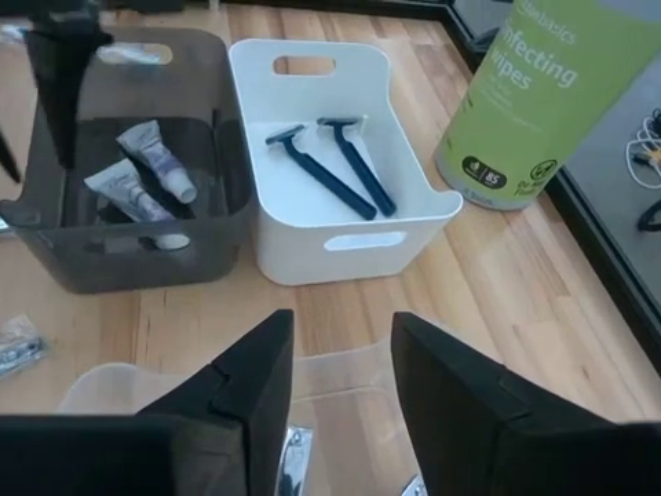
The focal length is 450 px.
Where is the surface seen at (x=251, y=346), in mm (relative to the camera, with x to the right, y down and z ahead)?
(-15, 18, 81)

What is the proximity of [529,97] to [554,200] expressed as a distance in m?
0.148

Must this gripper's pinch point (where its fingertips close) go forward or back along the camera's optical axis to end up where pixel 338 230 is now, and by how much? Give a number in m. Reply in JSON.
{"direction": "forward", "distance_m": 0.159}

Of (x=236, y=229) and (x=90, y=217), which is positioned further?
(x=90, y=217)

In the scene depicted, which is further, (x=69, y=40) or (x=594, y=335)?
(x=594, y=335)

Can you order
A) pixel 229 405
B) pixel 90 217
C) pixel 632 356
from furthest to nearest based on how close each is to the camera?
pixel 632 356 → pixel 90 217 → pixel 229 405

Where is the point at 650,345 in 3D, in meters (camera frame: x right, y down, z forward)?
(0.254, 0.077, 0.363)

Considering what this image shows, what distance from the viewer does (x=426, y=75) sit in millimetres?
536

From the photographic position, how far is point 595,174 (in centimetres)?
196.8

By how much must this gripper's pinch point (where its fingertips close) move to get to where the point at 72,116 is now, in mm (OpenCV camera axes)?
(-147, -91, 128)

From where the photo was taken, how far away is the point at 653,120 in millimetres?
2270

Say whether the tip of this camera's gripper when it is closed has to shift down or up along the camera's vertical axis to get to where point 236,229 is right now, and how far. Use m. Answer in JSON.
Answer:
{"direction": "up", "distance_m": 0.030}

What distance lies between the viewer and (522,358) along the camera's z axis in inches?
13.24

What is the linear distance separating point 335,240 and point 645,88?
2910 millimetres

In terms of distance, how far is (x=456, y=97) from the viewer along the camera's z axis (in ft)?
1.712

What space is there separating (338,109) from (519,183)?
6.94 inches

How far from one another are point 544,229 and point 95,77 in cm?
41.6

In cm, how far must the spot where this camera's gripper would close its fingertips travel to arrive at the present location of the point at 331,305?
21.8

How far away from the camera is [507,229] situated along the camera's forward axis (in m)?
0.414

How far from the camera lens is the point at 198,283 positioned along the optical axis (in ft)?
1.025

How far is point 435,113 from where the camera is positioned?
1.626ft

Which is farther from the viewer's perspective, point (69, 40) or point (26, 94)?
point (26, 94)

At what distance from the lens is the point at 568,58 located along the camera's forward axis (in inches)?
12.08

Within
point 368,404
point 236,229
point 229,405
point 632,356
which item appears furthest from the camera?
point 632,356

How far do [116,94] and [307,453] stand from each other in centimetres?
32.2

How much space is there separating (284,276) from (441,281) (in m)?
0.130

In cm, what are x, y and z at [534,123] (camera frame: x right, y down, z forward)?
(15.6, -9.5, 34.7)
